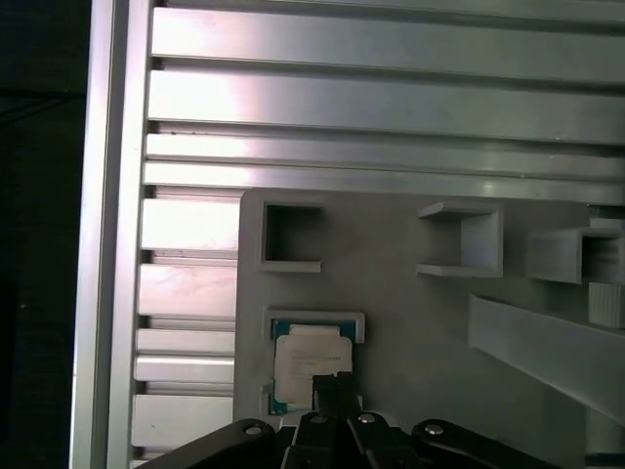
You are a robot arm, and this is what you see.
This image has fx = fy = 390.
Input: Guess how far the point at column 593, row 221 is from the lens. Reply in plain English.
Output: The point at column 593, row 221 lies at roughly 248 millimetres from the camera.
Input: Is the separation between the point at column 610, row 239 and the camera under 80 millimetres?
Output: no
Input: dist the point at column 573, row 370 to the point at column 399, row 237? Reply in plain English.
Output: distance from the point at column 573, row 370 to the point at column 399, row 237 is roughly 112 millimetres
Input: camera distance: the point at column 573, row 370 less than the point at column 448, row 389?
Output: yes
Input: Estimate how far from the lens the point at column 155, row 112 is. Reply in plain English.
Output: The point at column 155, row 112 has a depth from the camera of 238 millimetres.
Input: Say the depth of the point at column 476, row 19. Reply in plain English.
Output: By my estimate, the point at column 476, row 19 is 247 millimetres from the camera.
